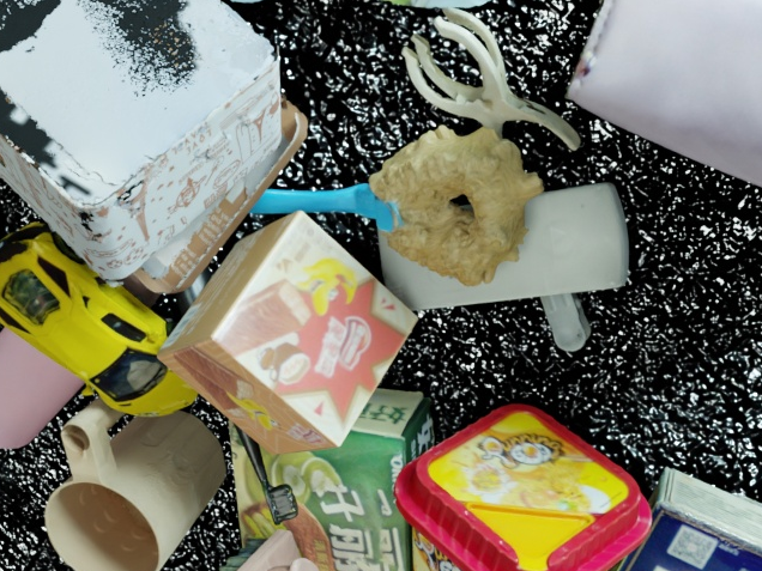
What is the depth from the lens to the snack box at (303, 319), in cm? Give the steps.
Edge pixels: (216, 269), (368, 401)
Actual size parallel to the image plane ≈ 11.2 cm
Size in the image = √((368 − 216)² + (401 − 269)²) = 201 px
Focal length ≈ 1100 px
Distance from the camera = focal length × actual size ÷ size in the image = 1100 × 11.2 ÷ 201 = 61.3 cm
